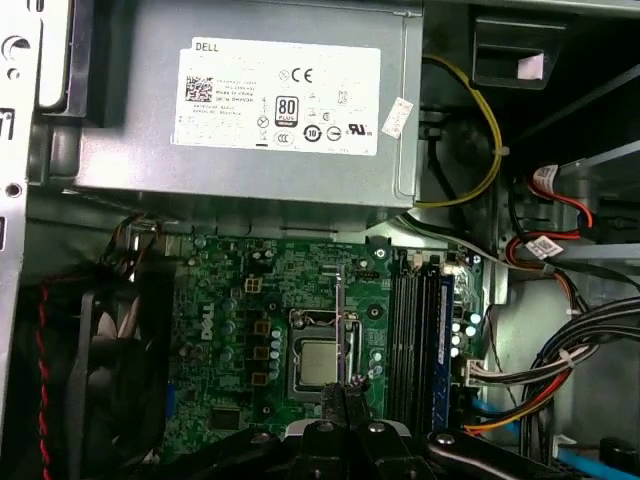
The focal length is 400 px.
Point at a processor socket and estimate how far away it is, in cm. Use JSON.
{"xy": [314, 361], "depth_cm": 28.4}
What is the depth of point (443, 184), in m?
0.306
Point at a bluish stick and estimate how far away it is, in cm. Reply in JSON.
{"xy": [444, 321], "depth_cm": 27.1}
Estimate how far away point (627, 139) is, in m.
0.190
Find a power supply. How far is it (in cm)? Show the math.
Position in the image: (250, 110)
Edges: (105, 104), (417, 117)
Apparent size = √((417 − 105)² + (117 − 104)²) = 312 px
True size ≈ 12.0 cm
Depth = focal length × true size / apparent size = 400 × 12.0 / 312 = 15.4 cm
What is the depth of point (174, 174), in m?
0.150
